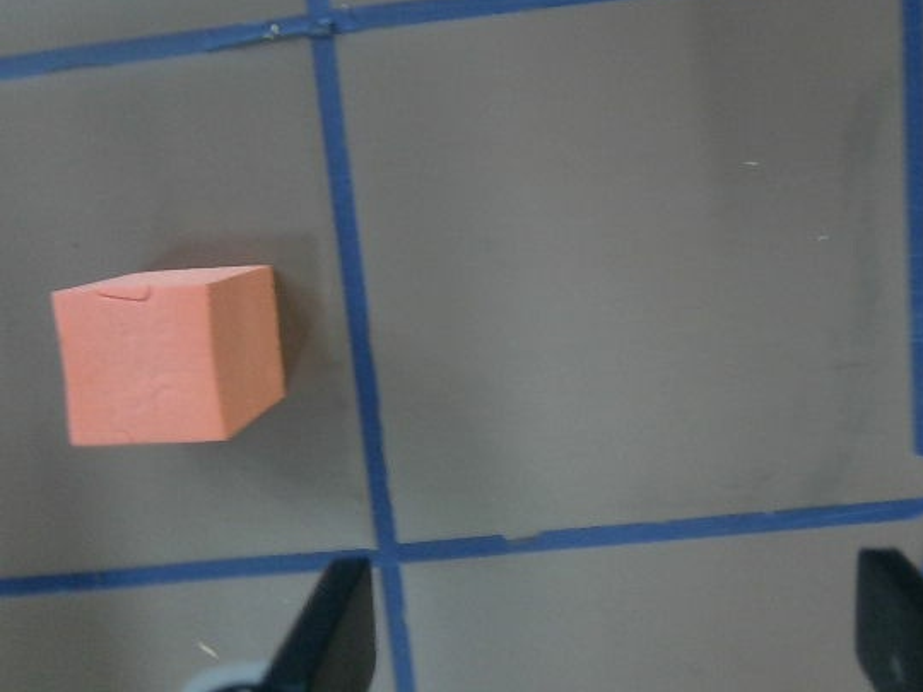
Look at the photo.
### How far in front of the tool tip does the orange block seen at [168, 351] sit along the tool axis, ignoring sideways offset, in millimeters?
The forward distance from the fingertips along the gripper's pointing direction to the orange block seen at [168, 351] is 134 mm.

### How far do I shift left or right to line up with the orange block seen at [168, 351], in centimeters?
The side offset from the fingertips to the orange block seen at [168, 351] works out to 15.5 cm left.

